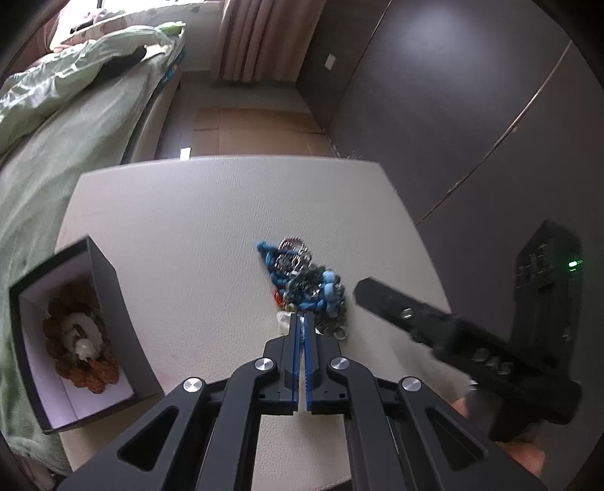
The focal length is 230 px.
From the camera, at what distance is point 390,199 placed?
30.4 centimetres

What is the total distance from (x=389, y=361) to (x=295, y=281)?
0.387 ft

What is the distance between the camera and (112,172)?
200 millimetres

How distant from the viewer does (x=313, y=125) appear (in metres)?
1.18

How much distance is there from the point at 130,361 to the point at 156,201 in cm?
16.5

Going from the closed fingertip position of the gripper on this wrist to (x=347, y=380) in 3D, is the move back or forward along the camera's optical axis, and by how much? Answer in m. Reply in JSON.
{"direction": "back", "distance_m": 0.059}

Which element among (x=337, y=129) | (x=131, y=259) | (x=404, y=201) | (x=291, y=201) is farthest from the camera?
(x=337, y=129)

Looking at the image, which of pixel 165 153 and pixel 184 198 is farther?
pixel 165 153

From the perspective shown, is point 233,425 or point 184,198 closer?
point 233,425

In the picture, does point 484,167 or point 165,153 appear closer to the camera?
point 484,167

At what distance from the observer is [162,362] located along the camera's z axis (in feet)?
0.47

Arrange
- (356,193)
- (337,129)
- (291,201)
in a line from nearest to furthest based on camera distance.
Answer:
(291,201), (356,193), (337,129)

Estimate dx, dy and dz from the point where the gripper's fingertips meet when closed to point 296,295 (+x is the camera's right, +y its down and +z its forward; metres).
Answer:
(-0.005, -0.005, 0.054)

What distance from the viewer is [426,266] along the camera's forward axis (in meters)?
0.26

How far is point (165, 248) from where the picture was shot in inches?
7.30

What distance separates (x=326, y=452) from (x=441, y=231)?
65.2cm

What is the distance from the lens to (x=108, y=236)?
0.555ft

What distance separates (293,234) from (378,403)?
190mm

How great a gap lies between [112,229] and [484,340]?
0.29 m

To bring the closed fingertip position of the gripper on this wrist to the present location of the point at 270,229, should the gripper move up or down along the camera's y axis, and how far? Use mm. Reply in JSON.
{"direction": "up", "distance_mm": 64}

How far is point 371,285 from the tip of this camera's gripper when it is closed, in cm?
4.6

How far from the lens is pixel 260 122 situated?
41.75 inches

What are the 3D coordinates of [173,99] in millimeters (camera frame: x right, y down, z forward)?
(-790, -971, 1009)

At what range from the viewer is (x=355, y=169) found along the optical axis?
1.029 feet

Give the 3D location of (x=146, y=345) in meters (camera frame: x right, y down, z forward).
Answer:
(-0.123, 0.068, 0.144)

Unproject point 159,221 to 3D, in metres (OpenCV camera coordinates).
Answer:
(-0.140, -0.036, 0.195)

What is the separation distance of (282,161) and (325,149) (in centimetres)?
91.9
